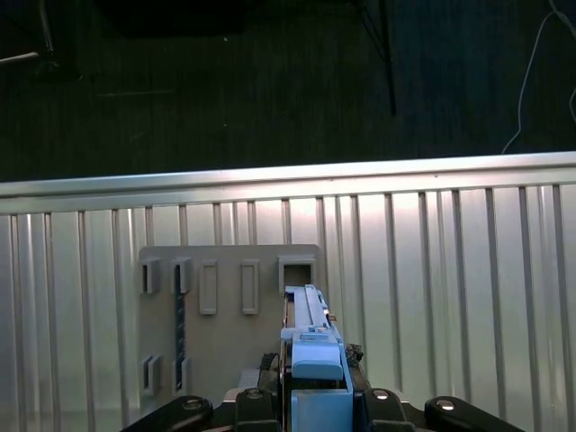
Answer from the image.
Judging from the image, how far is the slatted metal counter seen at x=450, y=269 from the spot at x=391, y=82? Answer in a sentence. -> The distance from the slatted metal counter seen at x=450, y=269 to the spot at x=391, y=82 is 0.97 m.
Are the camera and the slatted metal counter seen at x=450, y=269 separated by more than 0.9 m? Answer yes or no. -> no
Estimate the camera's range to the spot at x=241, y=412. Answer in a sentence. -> The photo places the spot at x=241, y=412 at a depth of 0.10 m.
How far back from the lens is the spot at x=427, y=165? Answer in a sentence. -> The depth of the spot at x=427, y=165 is 0.41 m.
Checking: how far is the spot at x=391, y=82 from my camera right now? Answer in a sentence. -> The depth of the spot at x=391, y=82 is 1.21 m.
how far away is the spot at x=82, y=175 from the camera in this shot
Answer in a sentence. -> The range from the camera to the spot at x=82, y=175 is 1.23 m.
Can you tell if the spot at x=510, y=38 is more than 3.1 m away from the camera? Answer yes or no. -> no
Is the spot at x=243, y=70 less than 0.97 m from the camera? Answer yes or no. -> no
